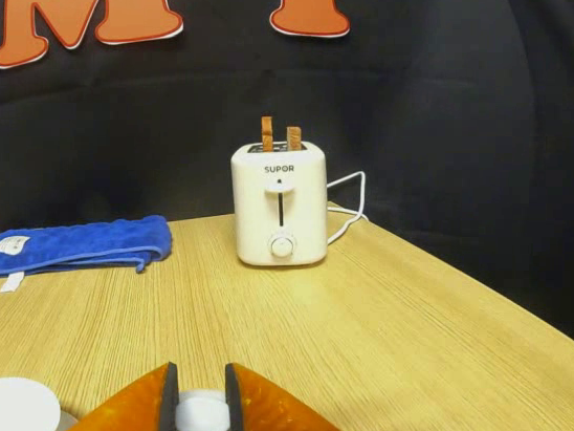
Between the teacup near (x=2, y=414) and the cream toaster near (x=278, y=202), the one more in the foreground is the teacup.
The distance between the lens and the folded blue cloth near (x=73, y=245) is 46.1 centimeters.
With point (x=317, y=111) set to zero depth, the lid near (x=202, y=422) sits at -55.7 centimeters.
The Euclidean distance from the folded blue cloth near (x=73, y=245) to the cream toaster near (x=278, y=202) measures 34.1 centimeters.
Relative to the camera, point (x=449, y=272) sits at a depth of 41.4 centimeters.
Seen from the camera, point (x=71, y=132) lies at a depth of 51.6 centimeters.
